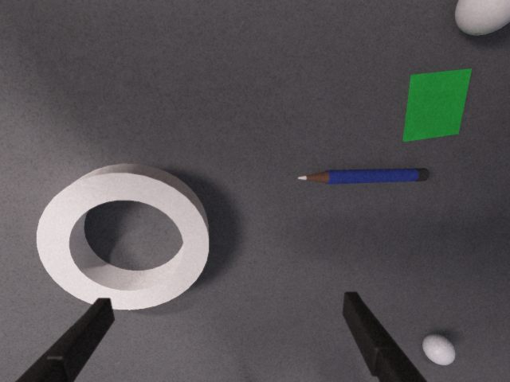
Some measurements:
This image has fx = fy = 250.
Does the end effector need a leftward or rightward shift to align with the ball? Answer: right
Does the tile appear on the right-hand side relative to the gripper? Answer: yes
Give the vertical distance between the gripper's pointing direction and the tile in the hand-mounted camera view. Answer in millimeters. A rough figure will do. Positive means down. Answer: -91
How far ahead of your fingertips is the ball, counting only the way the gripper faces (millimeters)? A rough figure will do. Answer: 142
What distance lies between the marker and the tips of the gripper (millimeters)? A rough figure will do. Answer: 162
